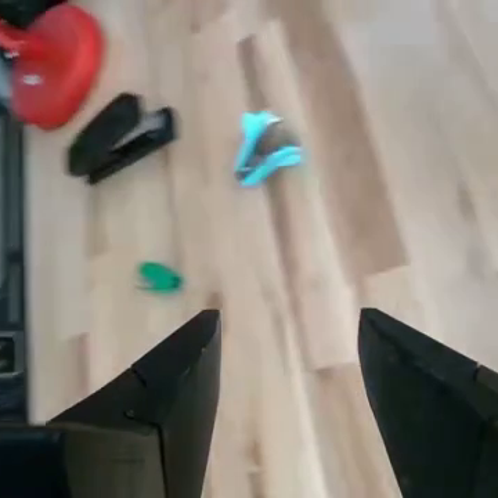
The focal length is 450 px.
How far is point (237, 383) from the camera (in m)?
0.330
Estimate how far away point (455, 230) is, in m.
0.267
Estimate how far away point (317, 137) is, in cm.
33.1
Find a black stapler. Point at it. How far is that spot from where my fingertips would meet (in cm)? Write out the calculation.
Where the fingertips would meet: pixel (295, 326), depth ≈ 10.9 cm
Black stapler: pixel (126, 133), depth ≈ 39.9 cm
Forward = object depth - fingertip depth = 39.9 - 10.9 = 29.0 cm
Right of the fingertips ≈ -12.1 cm
Down from the fingertips ≈ -12.2 cm
Total distance = sqrt(forward^2 + right^2 + down^2) = sqrt(29.0^2 + (-12.1)^2 + (-12.2)^2) = 33.7 cm
